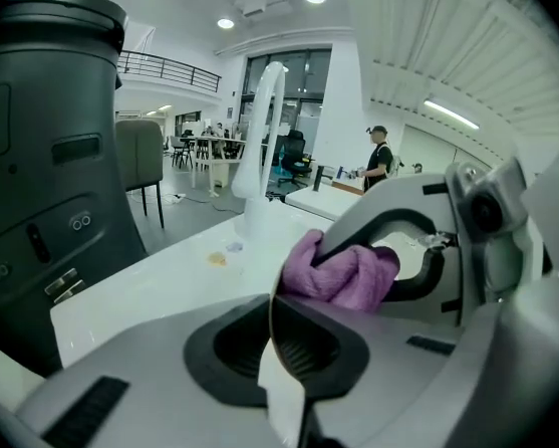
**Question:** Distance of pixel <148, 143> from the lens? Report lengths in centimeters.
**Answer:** 60.8 cm

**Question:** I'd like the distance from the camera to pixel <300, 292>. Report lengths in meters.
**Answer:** 0.087 m

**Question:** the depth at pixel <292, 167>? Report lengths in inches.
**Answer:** 108.5 in

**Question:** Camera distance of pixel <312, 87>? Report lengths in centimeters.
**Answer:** 333.8 cm

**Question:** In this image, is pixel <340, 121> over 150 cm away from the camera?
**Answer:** Yes

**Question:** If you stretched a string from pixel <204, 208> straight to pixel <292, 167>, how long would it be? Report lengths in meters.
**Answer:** 1.900 m

